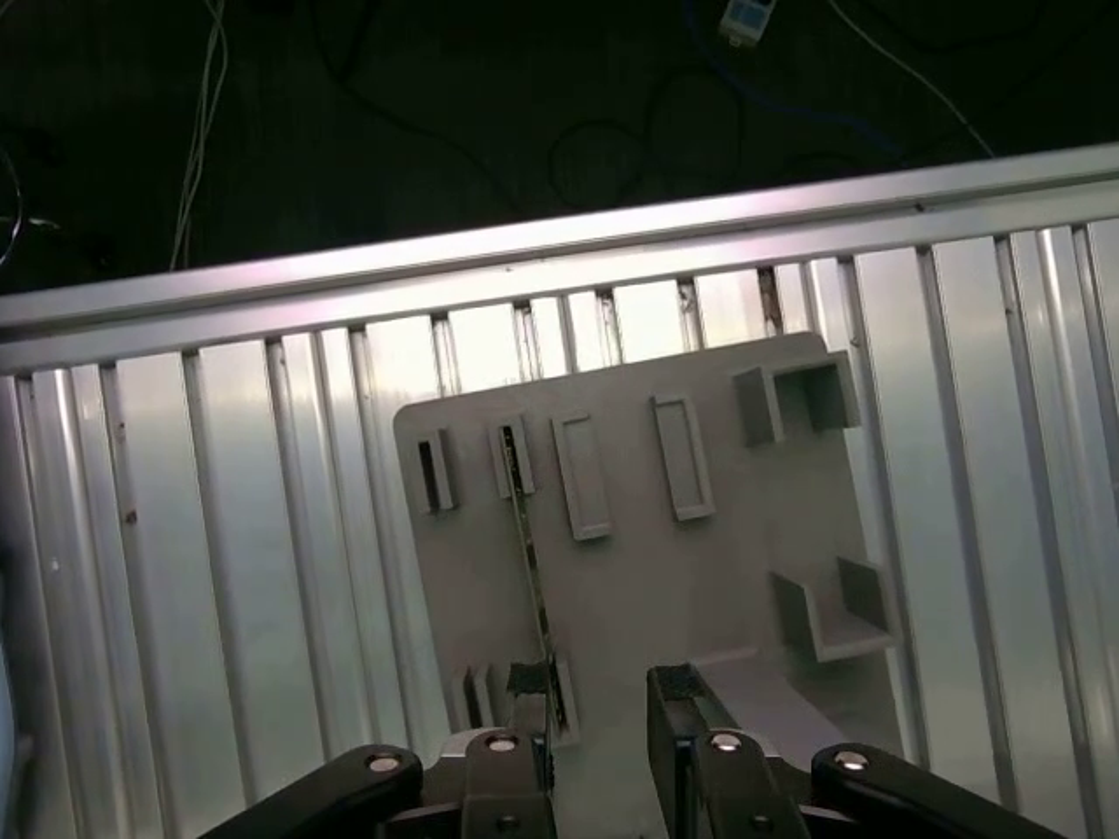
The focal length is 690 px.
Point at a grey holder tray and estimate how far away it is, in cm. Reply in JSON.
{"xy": [693, 514], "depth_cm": 31.3}
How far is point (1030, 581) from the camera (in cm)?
33.4
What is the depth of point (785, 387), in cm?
32.7
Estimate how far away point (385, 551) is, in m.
0.329
